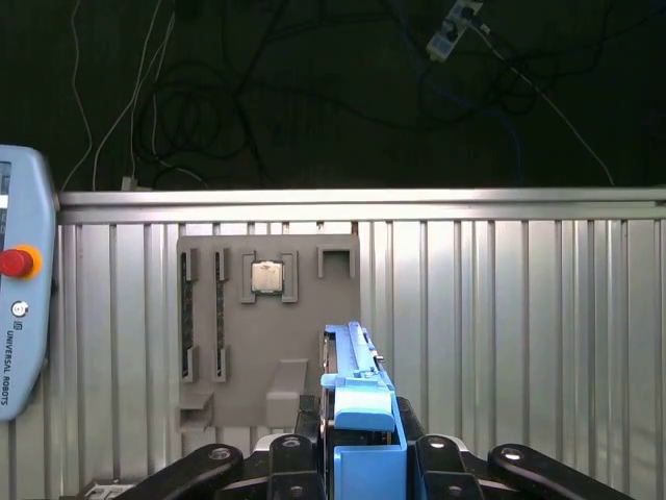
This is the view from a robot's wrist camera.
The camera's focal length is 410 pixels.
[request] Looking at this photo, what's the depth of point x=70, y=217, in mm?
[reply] 472
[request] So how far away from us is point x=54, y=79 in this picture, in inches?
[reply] 52.0
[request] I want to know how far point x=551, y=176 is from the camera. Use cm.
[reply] 133.5
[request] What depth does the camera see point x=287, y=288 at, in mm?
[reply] 458
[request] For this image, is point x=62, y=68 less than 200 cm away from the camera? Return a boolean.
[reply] True
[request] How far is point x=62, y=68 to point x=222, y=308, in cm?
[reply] 132.1
